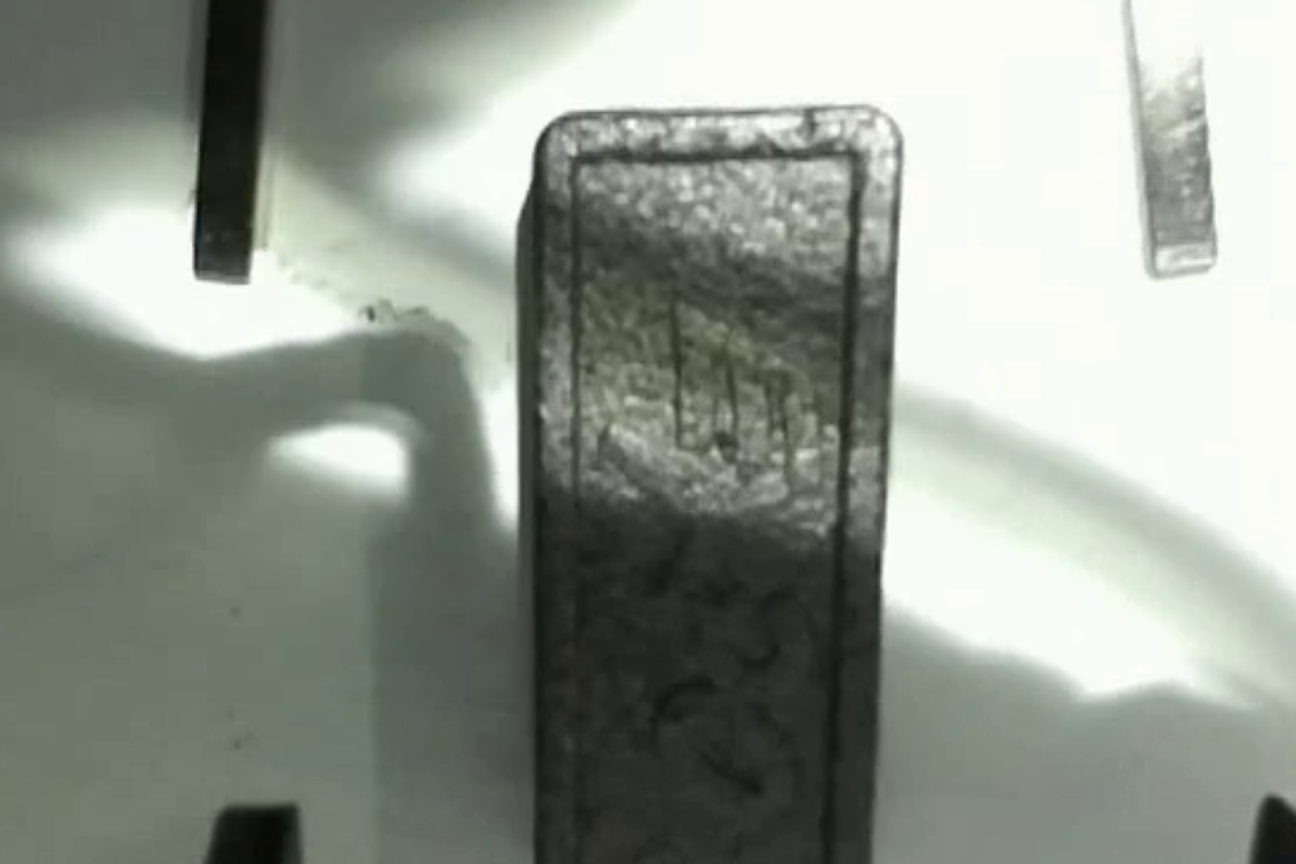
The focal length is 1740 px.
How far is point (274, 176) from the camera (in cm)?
28.3
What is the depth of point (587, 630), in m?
0.270
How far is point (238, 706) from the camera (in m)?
0.306
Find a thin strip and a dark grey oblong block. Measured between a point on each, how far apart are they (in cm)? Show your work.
Thin strip: at (236, 79), depth ≈ 27.9 cm
Dark grey oblong block: at (708, 544), depth ≈ 26.4 cm
Difference across the image ≈ 10.6 cm
Depth difference = 27.9 - 26.4 = 1.5 cm
Total distance = √(difference across the image² + depth difference²) = √(10.6² + 1.5²) = 10.7 cm
